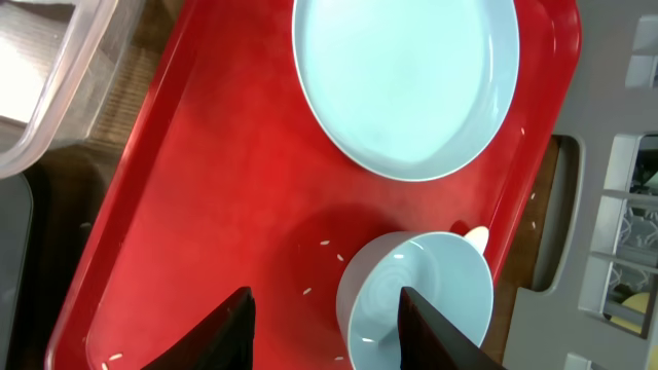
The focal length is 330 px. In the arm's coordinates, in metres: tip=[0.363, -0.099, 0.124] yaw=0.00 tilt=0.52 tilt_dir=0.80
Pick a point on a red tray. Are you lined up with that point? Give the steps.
Red tray: pixel (239, 189)
Spot straight below the gripper: (253, 219)
Gap right in the image ≈ -0.009 m
Gap up in the image ≈ 0.020 m
Image right, in the arm's axes = (cos(yaw), sin(yaw)) = (cos(0.00), sin(0.00)) = (1.000, 0.000)
Image up, in the arm's axes = (-sin(yaw), cos(yaw)) = (0.000, 1.000)
Move = gap right × image right + gap up × image up = -0.009 × (1.000, 0.000) + 0.020 × (0.000, 1.000) = (-0.009, 0.020) m
New position = tip + move = (0.363, -0.099) + (-0.009, 0.020) = (0.354, -0.079) m
Length of the move = √((-0.009)² + 0.020²) = 0.022 m
Lined up (within 0.02 m)? 0.022 ≥ 0.02, so no
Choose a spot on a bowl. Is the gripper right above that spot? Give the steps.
Bowl: pixel (407, 63)
Spot straight below the gripper: (253, 219)
Gap right in the image ≈ 0.113 m
Gap up in the image ≈ 0.110 m
Image right, in the arm's axes = (cos(yaw), sin(yaw)) = (cos(0.00), sin(0.00)) = (1.000, 0.000)
Image up, in the arm's axes = (-sin(yaw), cos(yaw)) = (0.000, 1.000)
Move = gap right × image right + gap up × image up = 0.113 × (1.000, 0.000) + 0.110 × (0.000, 1.000) = (0.113, 0.110) m
New position = tip + move = (0.363, -0.099) + (0.113, 0.110) = (0.476, 0.011) m
Length of the move = √(0.113² + 0.110²) = 0.158 m
Lined up (within 0.02 m)? 0.158 ≥ 0.02, so no
